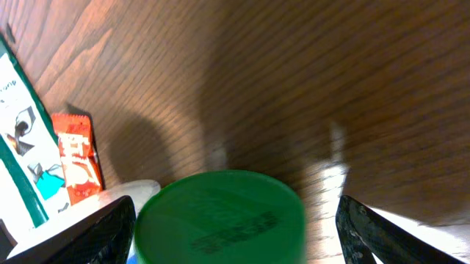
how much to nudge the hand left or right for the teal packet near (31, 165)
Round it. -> left 19 cm
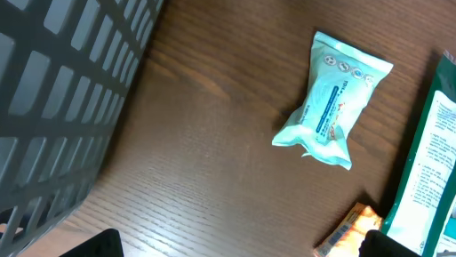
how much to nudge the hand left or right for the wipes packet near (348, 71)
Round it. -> right 11 cm
